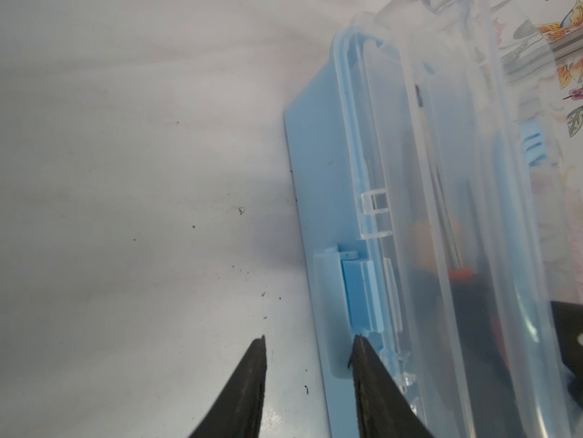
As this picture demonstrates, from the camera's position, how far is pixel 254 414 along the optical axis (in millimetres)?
81

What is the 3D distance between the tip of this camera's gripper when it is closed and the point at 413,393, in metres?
0.061

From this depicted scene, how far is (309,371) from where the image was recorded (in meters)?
0.173

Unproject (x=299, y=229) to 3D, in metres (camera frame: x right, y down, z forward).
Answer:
(0.007, 0.007, 0.182)

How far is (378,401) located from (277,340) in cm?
10.9

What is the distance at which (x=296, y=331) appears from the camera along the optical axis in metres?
0.172

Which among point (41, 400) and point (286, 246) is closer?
point (41, 400)

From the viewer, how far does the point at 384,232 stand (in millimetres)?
112

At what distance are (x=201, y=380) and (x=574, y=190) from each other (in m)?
0.741

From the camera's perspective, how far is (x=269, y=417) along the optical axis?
15.6cm

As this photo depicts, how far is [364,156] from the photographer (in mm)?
116

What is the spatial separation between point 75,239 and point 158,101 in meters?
0.077

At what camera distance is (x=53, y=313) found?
0.374 feet

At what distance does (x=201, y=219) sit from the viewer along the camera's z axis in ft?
0.484

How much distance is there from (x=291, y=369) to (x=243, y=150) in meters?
0.140

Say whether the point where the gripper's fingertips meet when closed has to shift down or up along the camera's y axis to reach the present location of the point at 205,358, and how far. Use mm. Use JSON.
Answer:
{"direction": "down", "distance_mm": 24}

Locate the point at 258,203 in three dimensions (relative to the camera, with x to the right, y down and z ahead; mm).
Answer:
(-22, -10, 167)

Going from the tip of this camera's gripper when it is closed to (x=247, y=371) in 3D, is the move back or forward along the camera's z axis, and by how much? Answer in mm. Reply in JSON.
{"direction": "back", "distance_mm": 19}

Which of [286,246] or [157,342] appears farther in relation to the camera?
[286,246]

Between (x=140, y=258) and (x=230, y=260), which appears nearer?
(x=140, y=258)

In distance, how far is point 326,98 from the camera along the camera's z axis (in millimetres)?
137

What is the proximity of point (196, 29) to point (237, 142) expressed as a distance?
6.9 centimetres

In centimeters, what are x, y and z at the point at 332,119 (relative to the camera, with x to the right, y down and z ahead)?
(2.3, -5.2, 13.4)

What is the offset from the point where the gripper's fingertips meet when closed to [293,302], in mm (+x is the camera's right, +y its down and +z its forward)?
(-5, 5, 78)

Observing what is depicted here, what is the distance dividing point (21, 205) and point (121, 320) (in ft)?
0.201
